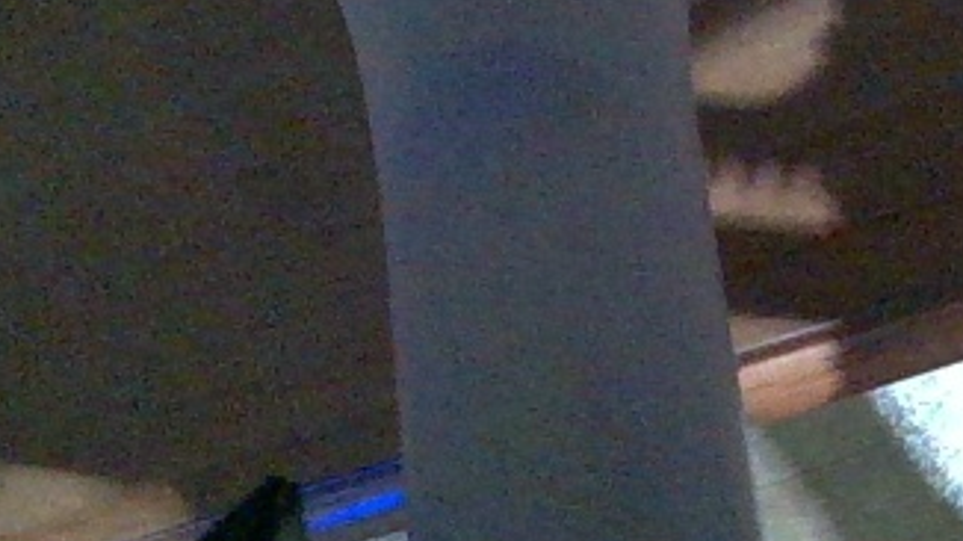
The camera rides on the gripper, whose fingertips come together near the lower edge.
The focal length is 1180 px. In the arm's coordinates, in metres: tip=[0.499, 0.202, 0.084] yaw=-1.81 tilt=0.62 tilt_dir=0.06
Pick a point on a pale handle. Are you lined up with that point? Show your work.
Pale handle: at (559, 282)
Where the gripper would land if lowered straight down: (677, 526)
Offset right in the picture ≈ -0.007 m
Offset up in the picture ≈ 0.020 m
Picture right, in the arm's axes = (cos(yaw), sin(yaw)) = (cos(-1.81), sin(-1.81)) = (-0.237, -0.972)
Picture up, in the arm's axes = (-sin(yaw), cos(yaw)) = (0.972, -0.237)
Move = offset right × picture right + offset up × picture up = -0.007 × (-0.237, -0.972) + 0.020 × (0.972, -0.237) = (0.021, 0.002) m
Target = tip + move = (0.499, 0.202) + (0.021, 0.002) = (0.520, 0.204) m
Length of the move = √(0.021² + 0.002²) = 0.021 m
Lined up (within 0.02 m)? 0.021 ≥ 0.02, so no
